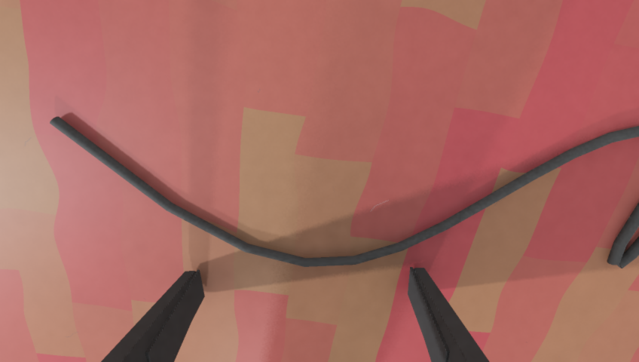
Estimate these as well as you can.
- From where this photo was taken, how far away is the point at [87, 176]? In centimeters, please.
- I'd estimate 11 cm.
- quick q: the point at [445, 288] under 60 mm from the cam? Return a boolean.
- False
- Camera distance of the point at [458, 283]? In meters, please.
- 0.13 m or so.
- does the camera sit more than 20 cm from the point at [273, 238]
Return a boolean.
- False
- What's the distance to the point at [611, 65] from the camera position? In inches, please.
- Around 4 in.
